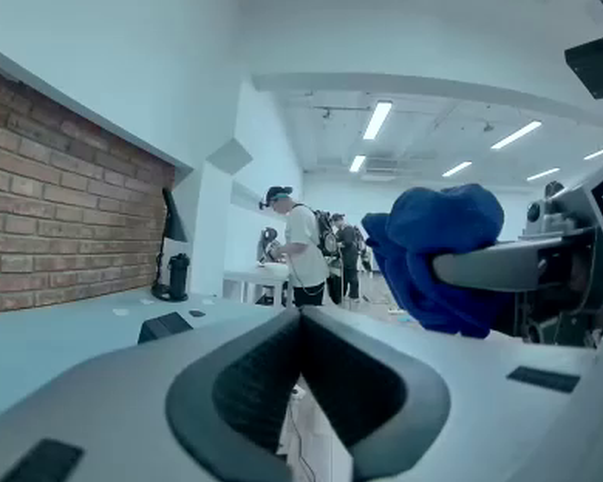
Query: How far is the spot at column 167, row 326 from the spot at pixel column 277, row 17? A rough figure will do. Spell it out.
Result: One hundred ninety-three centimetres.
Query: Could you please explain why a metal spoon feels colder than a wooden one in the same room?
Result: Metal conducts heat away from your hand faster than wood does, so it feels colder even at the same temperature.
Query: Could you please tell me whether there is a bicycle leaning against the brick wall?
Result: No, there is no bicycle leaning against the brick wall.
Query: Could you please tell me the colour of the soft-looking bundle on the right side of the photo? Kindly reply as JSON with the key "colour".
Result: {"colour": "blue"}
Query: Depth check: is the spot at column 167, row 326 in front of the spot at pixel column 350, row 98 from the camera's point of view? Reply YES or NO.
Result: YES.
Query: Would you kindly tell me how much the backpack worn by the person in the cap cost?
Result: I'm sorry, but the photo can't show how much the backpack cost.
